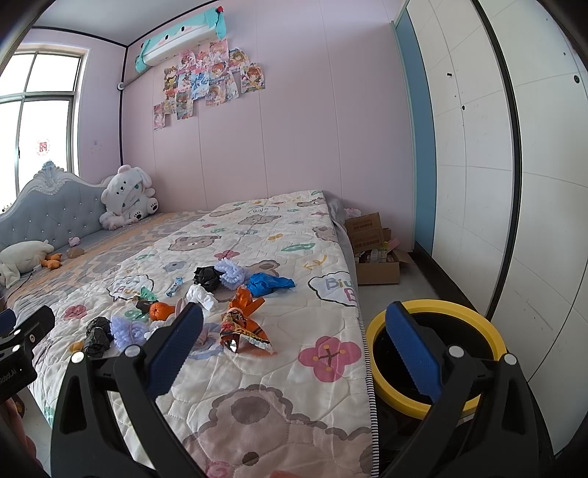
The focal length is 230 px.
Input: How far from pixel (156, 248) is pixel (226, 284), in centimeters? Format: JSON
Output: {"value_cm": 60.1}
Input: Where along the depth axis is pixel (156, 248), counting from the camera, in centimeters? Format: JSON
Output: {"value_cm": 86.2}
Input: Straight-line distance, pixel (372, 414) to pixel (444, 102), in centimeters? Format: JSON
Output: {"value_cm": 141.9}
